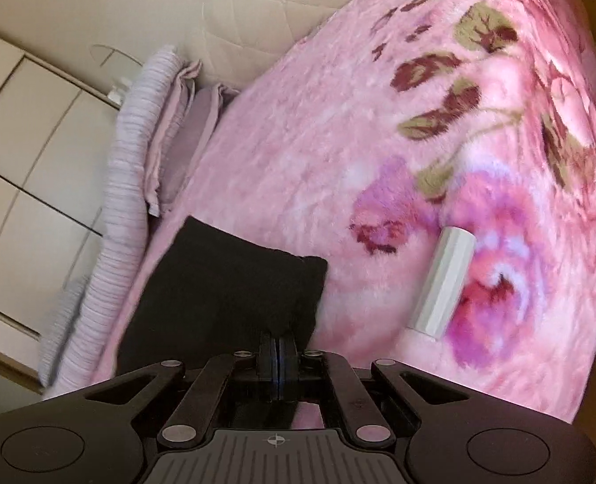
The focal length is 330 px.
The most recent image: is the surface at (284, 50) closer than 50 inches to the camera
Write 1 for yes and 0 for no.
1
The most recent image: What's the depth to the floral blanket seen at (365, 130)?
Maybe 9.0 inches.
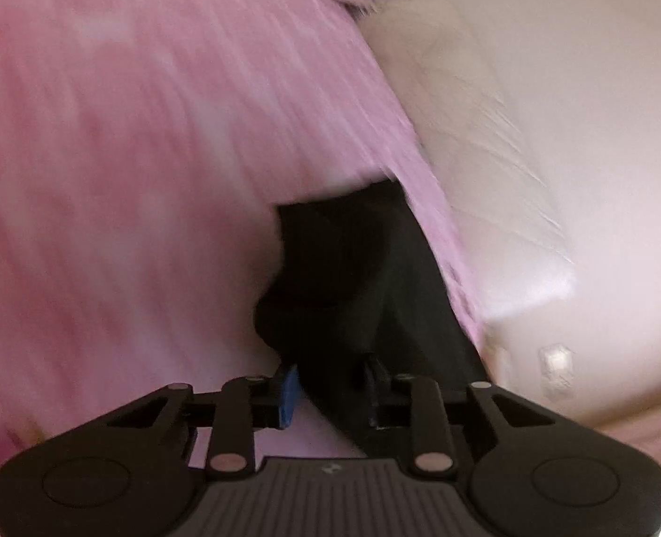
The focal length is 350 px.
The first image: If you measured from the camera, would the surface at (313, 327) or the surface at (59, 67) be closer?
The surface at (313, 327) is closer.
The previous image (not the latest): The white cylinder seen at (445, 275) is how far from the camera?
Maybe 5.3 inches.
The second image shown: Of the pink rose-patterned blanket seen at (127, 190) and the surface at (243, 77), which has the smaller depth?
The pink rose-patterned blanket seen at (127, 190) is closer to the camera.
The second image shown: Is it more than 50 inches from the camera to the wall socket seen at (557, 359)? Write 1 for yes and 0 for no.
0
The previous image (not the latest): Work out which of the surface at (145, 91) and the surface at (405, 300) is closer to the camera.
The surface at (405, 300) is nearer.
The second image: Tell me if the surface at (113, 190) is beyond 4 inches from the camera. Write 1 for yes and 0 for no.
1
